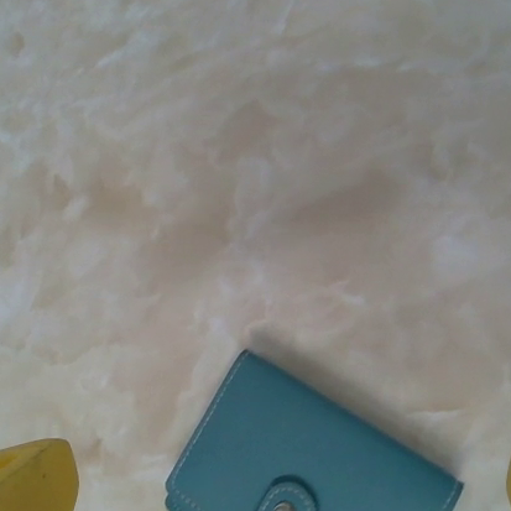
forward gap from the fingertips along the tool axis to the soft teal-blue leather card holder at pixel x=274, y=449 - 8.3 centimetres
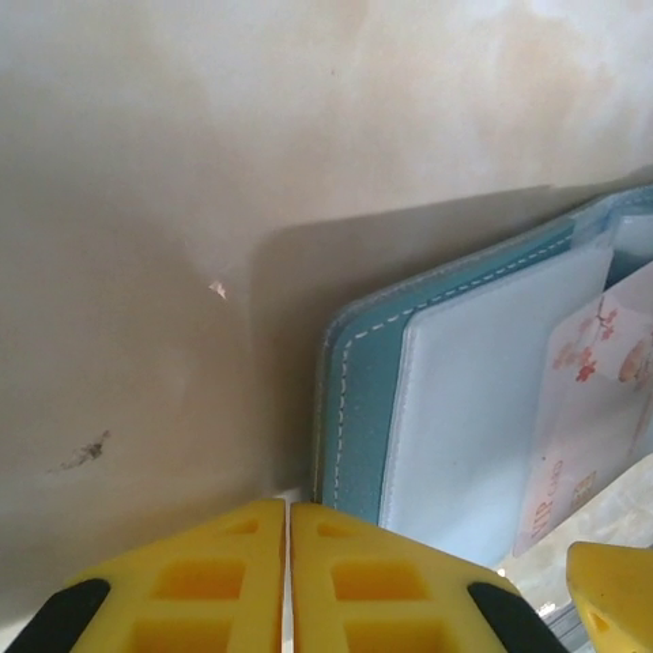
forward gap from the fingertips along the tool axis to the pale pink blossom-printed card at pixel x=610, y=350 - 5.2 centimetres
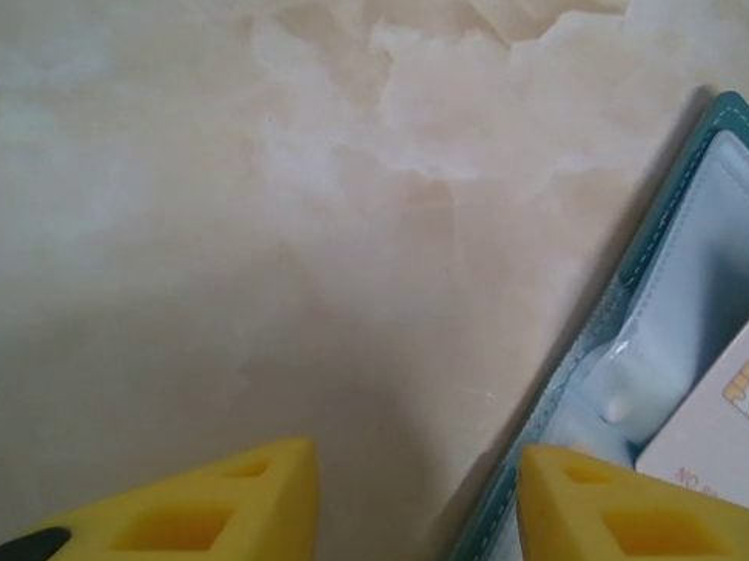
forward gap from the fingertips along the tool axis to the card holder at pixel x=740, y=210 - 5.8 centimetres
